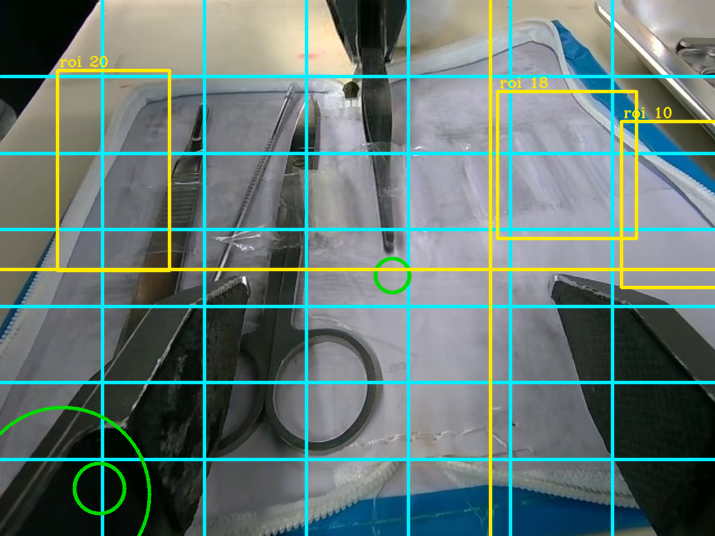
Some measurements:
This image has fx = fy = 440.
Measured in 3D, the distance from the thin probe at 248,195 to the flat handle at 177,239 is 2.4 centimeters.
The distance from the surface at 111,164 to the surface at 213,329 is 8.9 centimeters.
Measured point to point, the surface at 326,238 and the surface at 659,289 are 8.2 centimeters apart.
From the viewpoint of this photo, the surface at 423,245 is 11.5 centimeters away.
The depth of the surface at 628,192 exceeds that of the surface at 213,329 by 4.1 centimeters.
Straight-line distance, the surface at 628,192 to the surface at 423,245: 5.8 centimeters.
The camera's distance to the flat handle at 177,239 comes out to 11.8 centimeters.
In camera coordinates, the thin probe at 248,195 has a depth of 12.7 centimeters.
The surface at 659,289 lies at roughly 10.1 centimeters from the camera.
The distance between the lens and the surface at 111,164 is 13.5 centimeters.
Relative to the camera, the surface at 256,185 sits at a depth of 13.0 centimeters.
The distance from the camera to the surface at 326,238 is 11.8 centimeters.
